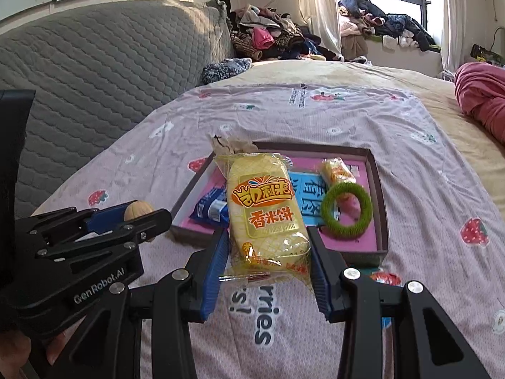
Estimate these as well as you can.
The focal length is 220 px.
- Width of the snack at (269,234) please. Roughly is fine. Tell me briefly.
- roughly 4 cm
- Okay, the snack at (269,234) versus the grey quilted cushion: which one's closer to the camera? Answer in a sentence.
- I'd say the snack.
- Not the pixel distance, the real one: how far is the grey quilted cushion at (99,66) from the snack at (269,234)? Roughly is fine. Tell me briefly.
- Looks like 86 cm.
